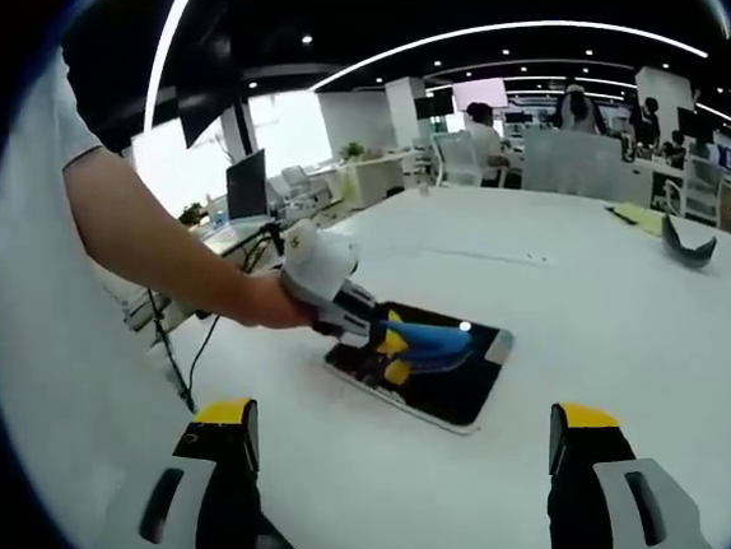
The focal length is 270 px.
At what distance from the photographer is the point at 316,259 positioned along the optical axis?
0.255m

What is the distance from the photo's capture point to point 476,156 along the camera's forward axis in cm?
191.6

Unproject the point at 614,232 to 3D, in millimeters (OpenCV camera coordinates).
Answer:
(645, -121, 469)

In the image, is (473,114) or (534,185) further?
(473,114)

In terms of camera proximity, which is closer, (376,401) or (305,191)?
(376,401)

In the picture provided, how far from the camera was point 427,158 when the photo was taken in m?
4.655

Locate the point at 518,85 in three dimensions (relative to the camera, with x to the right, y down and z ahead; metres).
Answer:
(3.631, -4.793, 4.620)

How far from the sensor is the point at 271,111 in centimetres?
413.7

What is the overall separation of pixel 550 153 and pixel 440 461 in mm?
1175

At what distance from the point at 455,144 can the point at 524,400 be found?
7.369ft

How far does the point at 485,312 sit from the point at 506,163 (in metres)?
2.269

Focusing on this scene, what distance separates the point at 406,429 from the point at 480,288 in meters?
0.281

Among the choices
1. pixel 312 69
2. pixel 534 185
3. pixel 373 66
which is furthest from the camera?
pixel 373 66

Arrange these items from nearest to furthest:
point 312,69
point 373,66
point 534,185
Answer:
point 534,185, point 312,69, point 373,66

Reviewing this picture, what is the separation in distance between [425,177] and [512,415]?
4.967m

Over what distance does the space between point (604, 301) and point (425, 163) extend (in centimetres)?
498.8

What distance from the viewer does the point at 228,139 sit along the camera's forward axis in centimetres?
371.5

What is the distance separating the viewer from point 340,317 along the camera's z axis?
0.297 meters

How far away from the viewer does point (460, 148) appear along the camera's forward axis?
1.990m

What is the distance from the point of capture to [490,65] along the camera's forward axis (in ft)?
13.935

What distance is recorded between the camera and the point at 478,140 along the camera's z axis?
1.852m

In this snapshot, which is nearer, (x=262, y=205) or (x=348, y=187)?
(x=262, y=205)

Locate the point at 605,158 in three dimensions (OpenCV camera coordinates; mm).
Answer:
(931, -483, 665)
